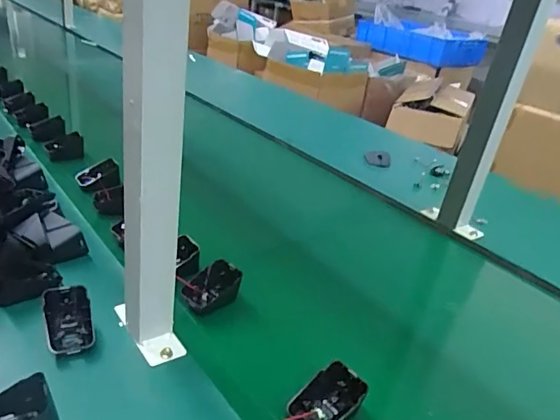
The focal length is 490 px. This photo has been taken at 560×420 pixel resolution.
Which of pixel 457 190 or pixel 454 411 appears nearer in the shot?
pixel 454 411

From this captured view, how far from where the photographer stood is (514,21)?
2.327ft

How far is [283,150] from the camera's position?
1.12 meters

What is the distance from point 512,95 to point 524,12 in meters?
0.12

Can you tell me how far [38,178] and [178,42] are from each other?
24.56 inches

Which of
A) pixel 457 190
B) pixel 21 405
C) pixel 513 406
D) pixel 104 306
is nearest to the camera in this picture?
pixel 21 405

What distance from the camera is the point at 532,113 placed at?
140.5cm

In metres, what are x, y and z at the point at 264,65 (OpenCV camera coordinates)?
(-0.080, -0.660, 2.255)

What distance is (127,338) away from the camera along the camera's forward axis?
513mm

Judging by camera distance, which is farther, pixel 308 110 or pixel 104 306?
pixel 308 110

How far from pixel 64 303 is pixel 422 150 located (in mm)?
932

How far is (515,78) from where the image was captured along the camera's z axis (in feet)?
2.44

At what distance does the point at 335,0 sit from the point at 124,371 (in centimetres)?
266.5

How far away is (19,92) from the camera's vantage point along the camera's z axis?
1.05 m

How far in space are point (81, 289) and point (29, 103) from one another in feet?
2.23

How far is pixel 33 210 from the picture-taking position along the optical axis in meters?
0.61

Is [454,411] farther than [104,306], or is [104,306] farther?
[454,411]

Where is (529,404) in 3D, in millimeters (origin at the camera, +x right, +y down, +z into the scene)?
(316, 249, 648)

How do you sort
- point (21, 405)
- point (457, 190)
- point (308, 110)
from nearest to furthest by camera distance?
point (21, 405) < point (457, 190) < point (308, 110)

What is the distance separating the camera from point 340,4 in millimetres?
2708

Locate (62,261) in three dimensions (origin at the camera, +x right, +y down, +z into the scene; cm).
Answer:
(-27.9, 6.6, 60.2)

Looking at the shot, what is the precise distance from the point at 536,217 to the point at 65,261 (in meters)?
0.79

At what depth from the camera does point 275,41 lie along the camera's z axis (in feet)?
7.13
